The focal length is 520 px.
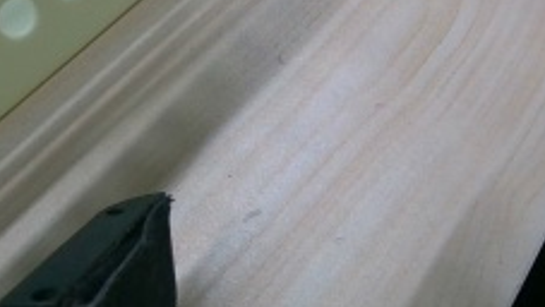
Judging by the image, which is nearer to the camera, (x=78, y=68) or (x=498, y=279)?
(x=498, y=279)

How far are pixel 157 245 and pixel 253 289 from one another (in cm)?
3.2

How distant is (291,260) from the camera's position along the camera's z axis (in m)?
0.115

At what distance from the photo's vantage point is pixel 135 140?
13.1 cm

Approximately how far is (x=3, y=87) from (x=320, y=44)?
3.07 inches

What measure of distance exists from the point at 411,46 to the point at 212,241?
7.7 centimetres

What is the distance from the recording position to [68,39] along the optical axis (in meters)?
0.136

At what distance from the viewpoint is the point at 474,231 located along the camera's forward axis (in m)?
0.117

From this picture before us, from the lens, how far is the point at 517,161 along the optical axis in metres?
0.126

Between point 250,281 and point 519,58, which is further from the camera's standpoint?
point 519,58

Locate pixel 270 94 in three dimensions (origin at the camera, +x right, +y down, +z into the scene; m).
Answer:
(0.000, -0.015, 0.137)

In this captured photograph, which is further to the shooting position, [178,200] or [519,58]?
[519,58]

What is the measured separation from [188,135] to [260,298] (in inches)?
1.75

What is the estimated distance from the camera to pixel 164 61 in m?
0.142

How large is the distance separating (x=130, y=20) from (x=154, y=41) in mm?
10

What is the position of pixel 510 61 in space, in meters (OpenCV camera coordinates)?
(0.067, -0.026, 0.142)

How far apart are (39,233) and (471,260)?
9.6 cm

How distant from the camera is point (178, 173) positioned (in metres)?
0.126

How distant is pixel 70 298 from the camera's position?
6.5 cm

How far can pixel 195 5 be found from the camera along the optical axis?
6.00 inches

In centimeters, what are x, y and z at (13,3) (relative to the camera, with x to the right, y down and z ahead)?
(-5.3, -3.1, 11.6)
